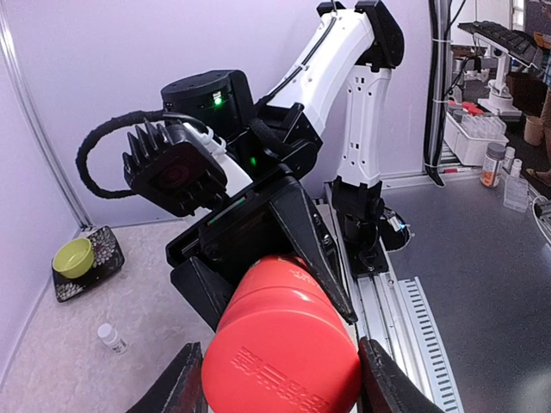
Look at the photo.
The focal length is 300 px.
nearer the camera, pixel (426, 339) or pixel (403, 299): pixel (426, 339)
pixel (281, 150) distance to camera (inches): 10.0
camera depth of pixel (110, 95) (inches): 24.1
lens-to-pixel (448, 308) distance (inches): 17.0
